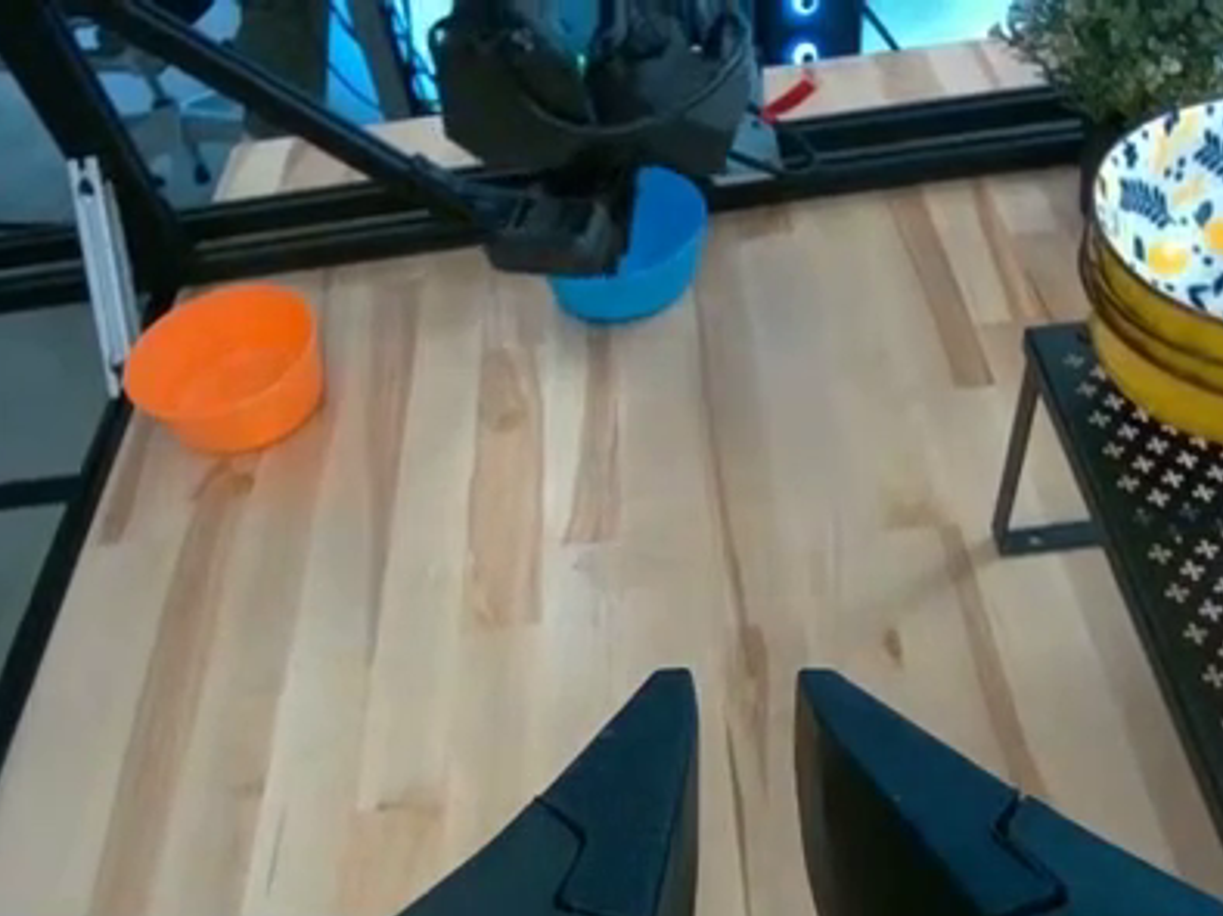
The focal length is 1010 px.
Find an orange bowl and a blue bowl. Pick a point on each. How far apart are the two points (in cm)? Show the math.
Orange bowl: pixel (225, 371), depth ~ 64.5 cm
Blue bowl: pixel (659, 228), depth ~ 64.7 cm
Gap across the image ~ 29.3 cm
Depth gap = 64.7 - 64.5 = 0.2 cm
Distance = sqrt(gap across the image**2 + depth gap**2) = sqrt(29.3**2 + 0.2**2) = 29.3 cm
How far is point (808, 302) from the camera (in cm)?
64.1
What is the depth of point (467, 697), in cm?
49.4
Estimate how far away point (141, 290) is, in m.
0.709
